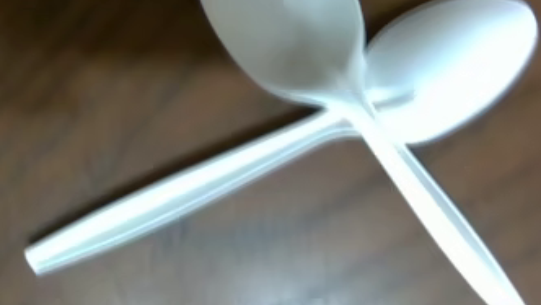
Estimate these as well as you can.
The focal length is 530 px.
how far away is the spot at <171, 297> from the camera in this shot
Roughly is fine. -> 17 centimeters
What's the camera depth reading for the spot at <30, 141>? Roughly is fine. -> 15 centimeters
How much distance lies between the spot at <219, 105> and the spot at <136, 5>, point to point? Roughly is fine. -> 4 centimeters
